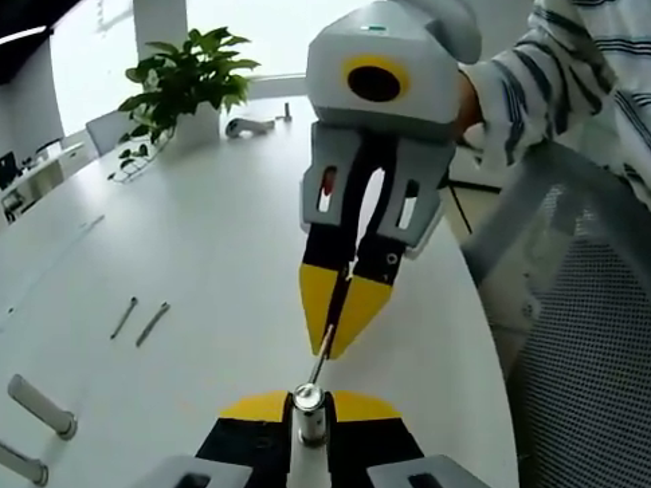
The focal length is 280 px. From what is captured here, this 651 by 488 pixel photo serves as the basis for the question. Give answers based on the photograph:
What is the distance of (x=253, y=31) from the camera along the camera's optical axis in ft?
6.105

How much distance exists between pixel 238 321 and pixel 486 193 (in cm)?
255.0

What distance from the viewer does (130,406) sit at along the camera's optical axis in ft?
0.483

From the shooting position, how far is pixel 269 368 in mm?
186

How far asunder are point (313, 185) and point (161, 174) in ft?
1.817

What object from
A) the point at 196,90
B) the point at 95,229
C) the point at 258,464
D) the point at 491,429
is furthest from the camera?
the point at 196,90

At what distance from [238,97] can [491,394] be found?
3.182ft

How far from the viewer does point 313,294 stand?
0.144 m

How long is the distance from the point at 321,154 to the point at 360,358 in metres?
0.141

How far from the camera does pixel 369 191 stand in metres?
0.424

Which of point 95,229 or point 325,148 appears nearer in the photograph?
point 325,148

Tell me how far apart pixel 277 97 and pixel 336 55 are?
2403mm

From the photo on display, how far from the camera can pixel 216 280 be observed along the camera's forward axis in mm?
263

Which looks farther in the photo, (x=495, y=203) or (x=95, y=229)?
(x=95, y=229)

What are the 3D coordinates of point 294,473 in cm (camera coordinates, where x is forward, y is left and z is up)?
(12.4, 1.5, -13.2)

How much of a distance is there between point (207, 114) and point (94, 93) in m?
3.151

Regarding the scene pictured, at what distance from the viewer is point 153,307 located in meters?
0.232

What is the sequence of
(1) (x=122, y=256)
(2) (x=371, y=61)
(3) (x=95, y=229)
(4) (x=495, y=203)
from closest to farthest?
(2) (x=371, y=61), (4) (x=495, y=203), (1) (x=122, y=256), (3) (x=95, y=229)

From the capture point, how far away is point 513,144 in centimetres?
19.0

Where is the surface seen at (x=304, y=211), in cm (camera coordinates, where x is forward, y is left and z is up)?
(15.4, 1.1, 1.8)

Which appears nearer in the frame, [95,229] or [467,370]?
[467,370]

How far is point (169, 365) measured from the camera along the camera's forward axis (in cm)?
18.2

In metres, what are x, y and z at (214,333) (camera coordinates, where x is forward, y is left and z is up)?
(0.211, 0.091, -0.072)
